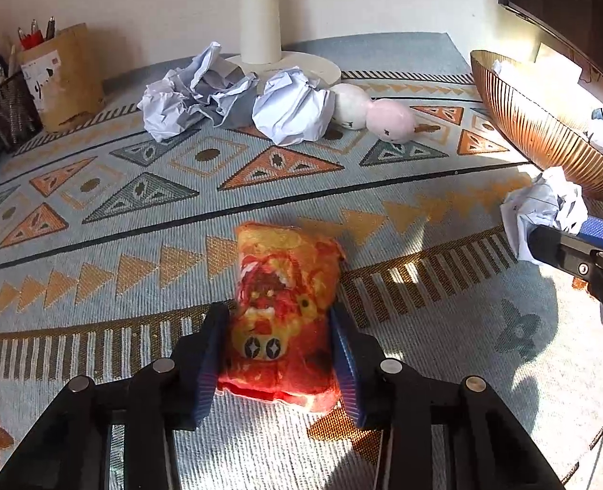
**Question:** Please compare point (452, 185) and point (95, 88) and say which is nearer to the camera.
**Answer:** Point (452, 185)

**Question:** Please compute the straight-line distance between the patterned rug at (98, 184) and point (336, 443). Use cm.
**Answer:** 22.7 cm

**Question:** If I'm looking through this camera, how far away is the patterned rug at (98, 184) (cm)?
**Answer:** 18.2 cm

